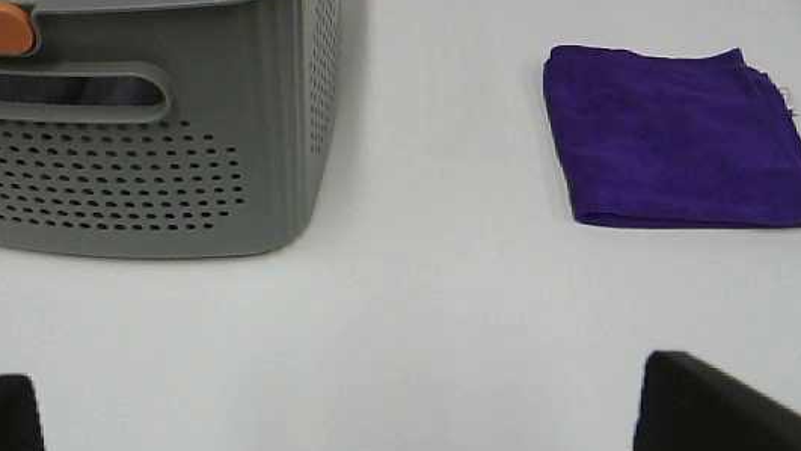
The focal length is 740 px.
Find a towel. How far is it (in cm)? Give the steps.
Pixel: (675, 139)
Edge pixels: (554, 137), (800, 137)
Size in the image = 800 - 554 = 246 px
Actual size ≈ 15.4 cm
Distance = focal length × actual size / size in the image = 740 × 15.4 / 246 = 46.3 cm
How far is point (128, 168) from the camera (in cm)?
36.0
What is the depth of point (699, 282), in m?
0.414
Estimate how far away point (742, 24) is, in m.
0.568
